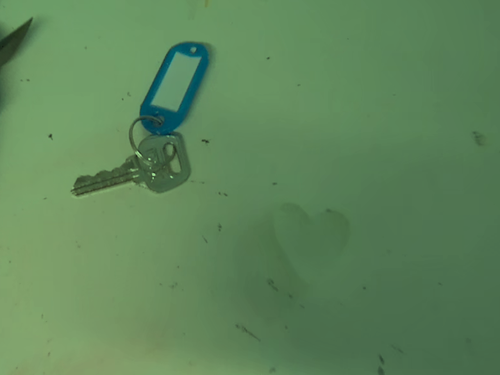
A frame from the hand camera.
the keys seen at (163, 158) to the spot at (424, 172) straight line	119 millimetres
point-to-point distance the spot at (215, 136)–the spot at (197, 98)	21 millimetres
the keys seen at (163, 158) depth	200 millimetres
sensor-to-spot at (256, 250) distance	194 millimetres
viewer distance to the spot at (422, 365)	189 millimetres
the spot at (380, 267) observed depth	201 millimetres
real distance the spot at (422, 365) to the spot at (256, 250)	80 millimetres
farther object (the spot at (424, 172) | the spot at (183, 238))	the spot at (424, 172)
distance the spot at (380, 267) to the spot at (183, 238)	86 millimetres
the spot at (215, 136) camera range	209 millimetres
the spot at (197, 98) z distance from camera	214 millimetres
